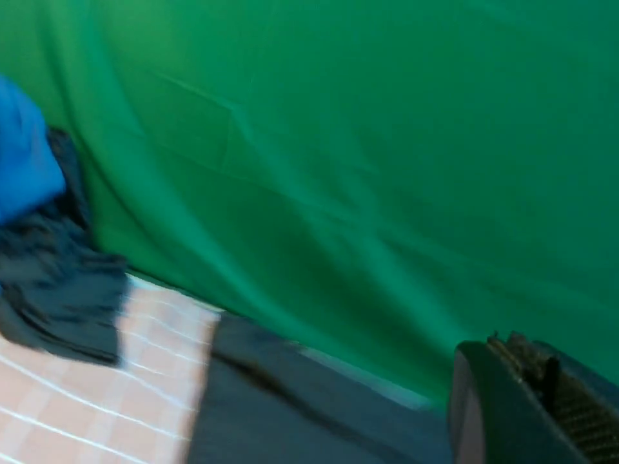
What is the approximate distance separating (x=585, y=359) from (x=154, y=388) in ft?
1.808

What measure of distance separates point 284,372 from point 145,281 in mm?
190

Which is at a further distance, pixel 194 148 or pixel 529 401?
pixel 194 148

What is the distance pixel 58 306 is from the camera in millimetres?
494

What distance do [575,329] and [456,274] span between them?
0.563 ft

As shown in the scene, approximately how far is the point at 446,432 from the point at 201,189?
0.393 meters

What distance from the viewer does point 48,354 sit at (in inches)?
17.08

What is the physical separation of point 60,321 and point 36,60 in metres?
0.291

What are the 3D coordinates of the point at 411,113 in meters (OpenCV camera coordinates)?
(0.109, -0.128, 0.634)

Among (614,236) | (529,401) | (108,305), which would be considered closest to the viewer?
(529,401)

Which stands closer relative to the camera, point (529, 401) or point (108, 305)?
point (529, 401)

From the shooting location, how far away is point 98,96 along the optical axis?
60.3 cm

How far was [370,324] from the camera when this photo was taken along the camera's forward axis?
0.708 meters

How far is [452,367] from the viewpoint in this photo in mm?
736

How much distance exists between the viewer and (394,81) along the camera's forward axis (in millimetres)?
622

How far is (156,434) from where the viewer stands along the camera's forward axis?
41.6cm

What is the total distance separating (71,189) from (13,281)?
138 millimetres

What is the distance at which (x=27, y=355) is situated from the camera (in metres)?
0.420

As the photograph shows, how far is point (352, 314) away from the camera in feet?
2.302

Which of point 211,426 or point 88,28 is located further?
point 88,28

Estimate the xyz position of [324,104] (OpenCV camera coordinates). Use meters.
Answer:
(0.015, -0.136, 0.625)

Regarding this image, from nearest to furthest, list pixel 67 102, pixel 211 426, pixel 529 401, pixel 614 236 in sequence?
pixel 529 401 < pixel 211 426 < pixel 67 102 < pixel 614 236

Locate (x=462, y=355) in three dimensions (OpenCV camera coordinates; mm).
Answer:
(29, 23, 112)
